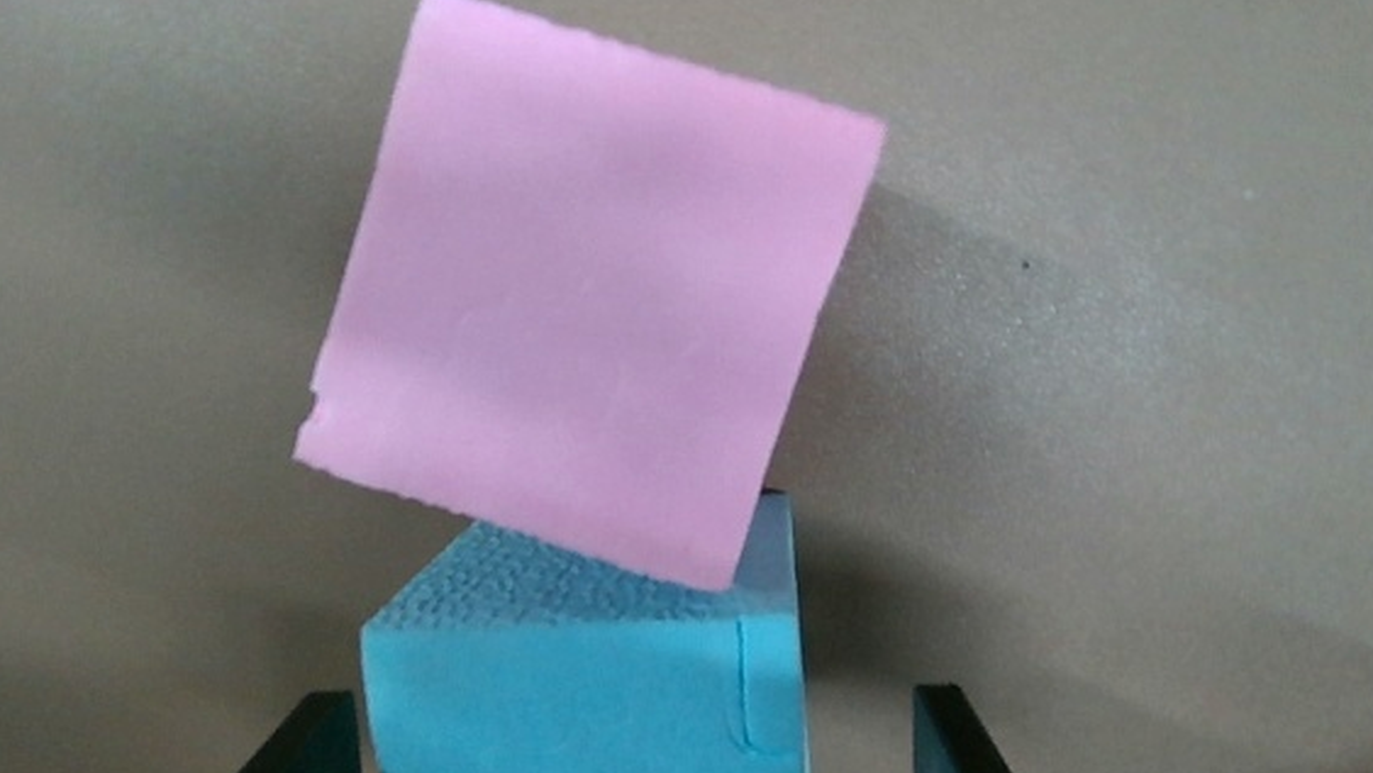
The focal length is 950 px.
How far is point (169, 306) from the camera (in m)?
0.181
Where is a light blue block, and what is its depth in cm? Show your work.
Pixel: (588, 723)
Edge pixels: (377, 746), (803, 717)
Apparent size = sqrt((803 - 377)^2 + (746 - 717)^2) = 427 px
Physical size: about 5.5 cm
Distance from the camera = focal length * physical size / apparent size = 950 * 5.5 / 427 = 12.2 cm
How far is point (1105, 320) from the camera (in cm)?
16.8
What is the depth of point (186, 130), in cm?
17.7
